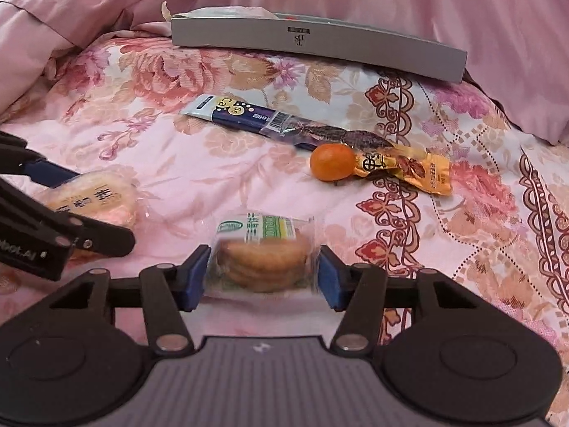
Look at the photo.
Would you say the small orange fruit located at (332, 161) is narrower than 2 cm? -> No.
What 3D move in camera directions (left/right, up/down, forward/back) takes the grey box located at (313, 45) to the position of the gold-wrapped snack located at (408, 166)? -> Right 7.3 cm, then down 12.6 cm, then back 4.7 cm.
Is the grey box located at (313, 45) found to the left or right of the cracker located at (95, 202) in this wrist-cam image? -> Right.
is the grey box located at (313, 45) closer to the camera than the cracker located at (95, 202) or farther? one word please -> Farther.
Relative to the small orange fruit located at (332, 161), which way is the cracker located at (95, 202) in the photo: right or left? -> Left.
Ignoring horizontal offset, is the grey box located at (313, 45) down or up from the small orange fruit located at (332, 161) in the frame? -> Up.
